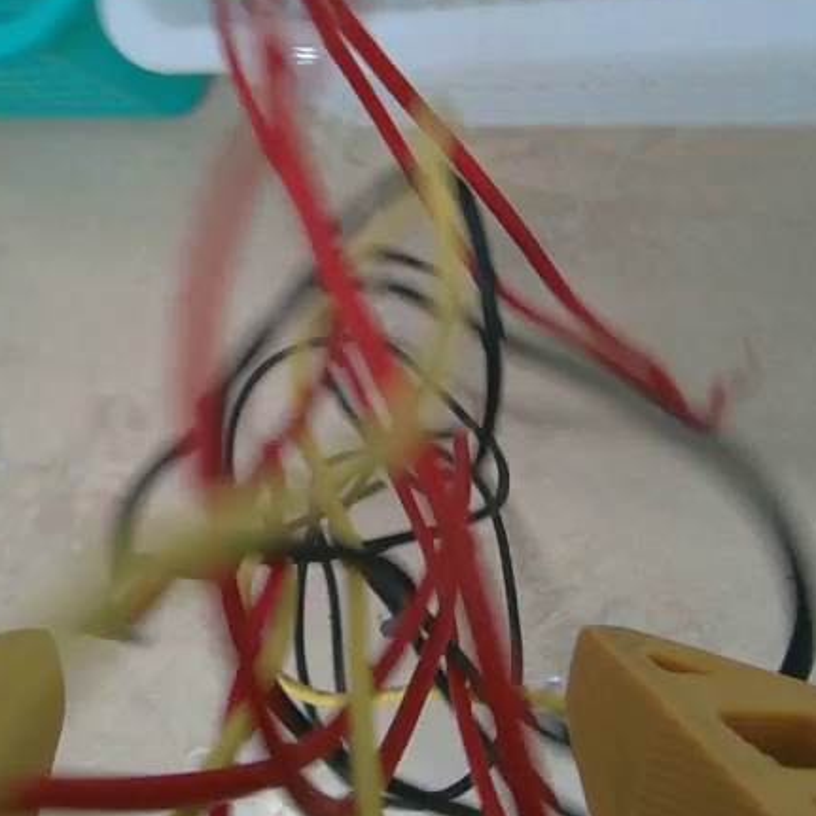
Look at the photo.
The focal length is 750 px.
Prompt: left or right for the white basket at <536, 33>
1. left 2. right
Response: 2

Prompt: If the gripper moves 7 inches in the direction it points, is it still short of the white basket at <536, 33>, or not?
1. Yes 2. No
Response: 2

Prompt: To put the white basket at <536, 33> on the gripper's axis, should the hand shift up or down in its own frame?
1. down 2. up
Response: 2

